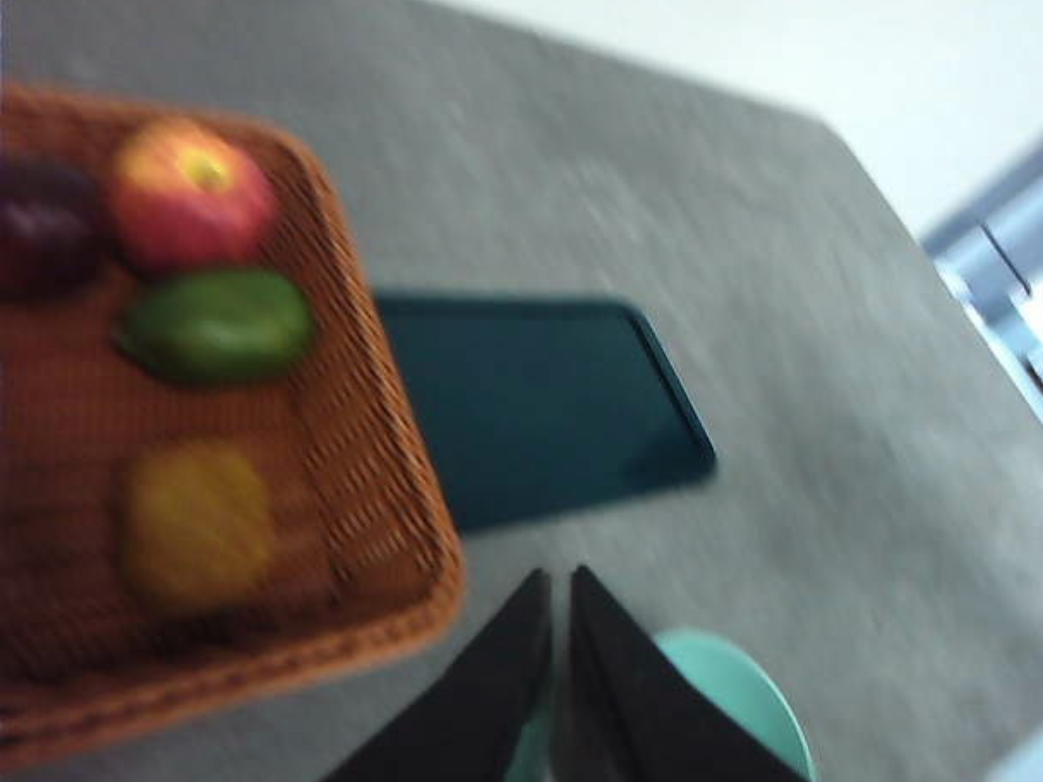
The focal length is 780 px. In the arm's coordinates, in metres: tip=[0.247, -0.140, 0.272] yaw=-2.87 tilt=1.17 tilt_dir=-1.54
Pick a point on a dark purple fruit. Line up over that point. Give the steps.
Dark purple fruit: at (55, 222)
Going straight down, the gripper lands: below the image
Error right in the image ≈ -0.146 m
Error up in the image ≈ 0.212 m
Image right, in the arm's axes = (cos(yaw), sin(yaw)) = (cos(-2.87), sin(-2.87)) = (-0.963, -0.268)
Image up, in the arm's axes = (-sin(yaw), cos(yaw)) = (0.268, -0.963)
Move = error right · image right + error up · image up = -0.146 · (-0.963, -0.268) + 0.212 · (0.268, -0.963) = (0.197, -0.165) m
Target = tip + move = (0.247, -0.140) + (0.197, -0.165) = (0.444, -0.305) m
Distance to move = √(0.197² + (-0.165)²) = 0.257 m
Lined up already (within 0.02 m)? 0.257 ≥ 0.02, so no
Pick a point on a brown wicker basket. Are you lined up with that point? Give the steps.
Brown wicker basket: at (367, 575)
Going straight down, the gripper lands: below the image
Error right in the image ≈ 0.018 m
Error up in the image ≈ 0.117 m
Image right, in the arm's axes = (cos(yaw), sin(yaw)) = (cos(-2.87), sin(-2.87)) = (-0.963, -0.268)
Image up, in the arm's axes = (-sin(yaw), cos(yaw)) = (0.268, -0.963)
Move = error right · image right + error up · image up = 0.018 · (-0.963, -0.268) + 0.117 · (0.268, -0.963) = (0.014, -0.117) m
Target = tip + move = (0.247, -0.140) + (0.014, -0.117) = (0.261, -0.257) m
Distance to move = √(0.014² + (-0.117)²) = 0.118 m
Lined up (within 0.02 m)? 0.118 ≥ 0.02, so no
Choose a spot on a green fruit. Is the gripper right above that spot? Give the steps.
Green fruit: at (227, 324)
Going straight down, the gripper lands: below the image
Error right in the image ≈ -0.072 m
Error up in the image ≈ 0.196 m
Image right, in the arm's axes = (cos(yaw), sin(yaw)) = (cos(-2.87), sin(-2.87)) = (-0.963, -0.268)
Image up, in the arm's axes = (-sin(yaw), cos(yaw)) = (0.268, -0.963)
Move = error right · image right + error up · image up = -0.072 · (-0.963, -0.268) + 0.196 · (0.268, -0.963) = (0.122, -0.169) m
Target = tip + move = (0.247, -0.140) + (0.122, -0.169) = (0.369, -0.309) m
Distance to move = √(0.122² + (-0.169)²) = 0.208 m
Lined up (within 0.02 m)? 0.208 ≥ 0.02, so no
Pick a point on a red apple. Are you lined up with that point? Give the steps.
Red apple: at (192, 201)
Going straight down, the gripper lands: below the image
Error right in the image ≈ -0.102 m
Error up in the image ≈ 0.240 m
Image right, in the arm's axes = (cos(yaw), sin(yaw)) = (cos(-2.87), sin(-2.87)) = (-0.963, -0.268)
Image up, in the arm's axes = (-sin(yaw), cos(yaw)) = (0.268, -0.963)
Move = error right · image right + error up · image up = -0.102 · (-0.963, -0.268) + 0.240 · (0.268, -0.963) = (0.163, -0.204) m
Target = tip + move = (0.247, -0.140) + (0.163, -0.204) = (0.410, -0.344) m
Distance to move = √(0.163² + (-0.204)²) = 0.261 m
Lined up (within 0.02 m)? 0.261 ≥ 0.02, so no
